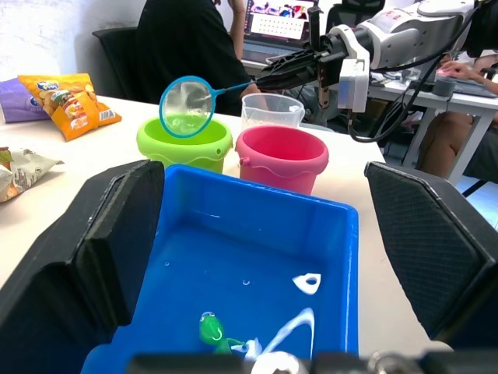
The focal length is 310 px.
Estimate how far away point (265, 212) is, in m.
0.309
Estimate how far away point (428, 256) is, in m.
0.068
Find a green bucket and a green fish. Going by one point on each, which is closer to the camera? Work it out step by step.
Green bucket: pixel (203, 151), depth ≈ 33.7 cm
Green fish: pixel (212, 333), depth ≈ 22.5 cm
Depths: 22.5 < 33.7
Closer to the camera: green fish
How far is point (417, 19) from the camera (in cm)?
34.9
